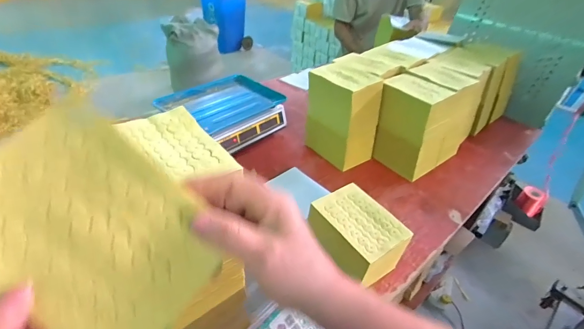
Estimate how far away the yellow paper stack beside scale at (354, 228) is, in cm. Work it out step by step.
Edges: (316, 199), (395, 267)
Physical span ≈ 20.2 cm
Span in the image = √((395 − 316)² + (267 − 199)²) = 104 px
Focal length ≈ 320 px
Distance = focal length × physical span / span in the image = 320 × 20.2 / 104 = 62.2 cm
